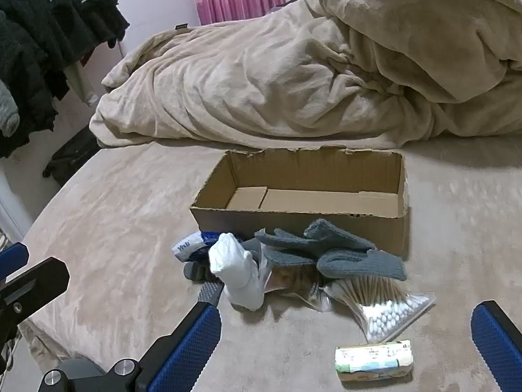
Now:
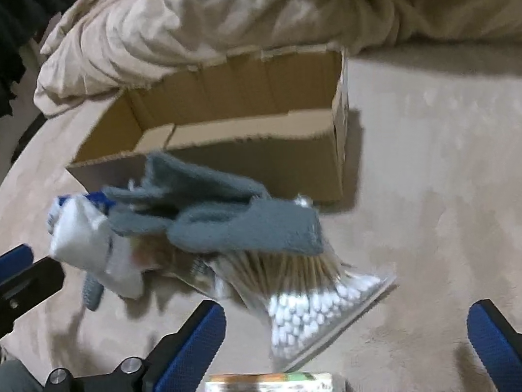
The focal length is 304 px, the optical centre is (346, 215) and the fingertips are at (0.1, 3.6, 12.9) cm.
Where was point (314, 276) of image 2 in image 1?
[393, 295]
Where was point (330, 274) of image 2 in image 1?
[402, 294]
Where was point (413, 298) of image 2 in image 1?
[445, 311]
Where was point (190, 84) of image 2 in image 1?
[287, 161]
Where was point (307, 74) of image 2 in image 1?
[377, 167]
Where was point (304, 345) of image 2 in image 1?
[385, 335]
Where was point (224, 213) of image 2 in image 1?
[354, 257]
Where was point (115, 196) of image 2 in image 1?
[265, 238]
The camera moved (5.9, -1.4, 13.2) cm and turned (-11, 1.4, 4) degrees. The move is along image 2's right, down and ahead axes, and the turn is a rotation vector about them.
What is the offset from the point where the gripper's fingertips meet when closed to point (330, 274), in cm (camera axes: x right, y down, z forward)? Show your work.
Same point in image 1: (402, 294)
Lens distortion: small
Without the rotation = (402, 294) rotated by (11, -1.4, -4) degrees = (396, 230)
Parallax in x = 396 - 330 = 66 px
Pixels from centre = 396 - 346 = 50 px
Depth = (focal length · move right - pixels from centre · move ahead) / parallax = (304 · 5.9 - 50 · 13.2) / 66 = (1793.6 - 660) / 66 = 1133.6 / 66 = 17.2 cm
Right of the camera = (x - centre x) · depth / focal length = (330 - 346) · 17.2 / 304 = -0.9 cm
Down from the camera = (y - centre y) · depth / focal length = (274 - 215) · 17.2 / 304 = 3.3 cm
Offset = (right, down, depth) - fingertips = (-0.9, 3.3, 17.2) - (0.1, 3.6, 12.9) = (-1.0, -0.3, 4.3) cm
Is that point where the fingertips would close? no
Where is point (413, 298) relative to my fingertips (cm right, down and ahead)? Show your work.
Same point in image 1: (445, 311)
Lens distortion: too large to triangulate
Depth ≈ 17.2 cm
Right of the camera ≈ 4.0 cm
Down from the camera ≈ 4.9 cm
Offset = (right, down, depth) - fingertips = (4.0, 4.9, 17.2) - (0.1, 3.6, 12.9) = (3.9, 1.3, 4.3) cm
Is that point where the fingertips would close? no
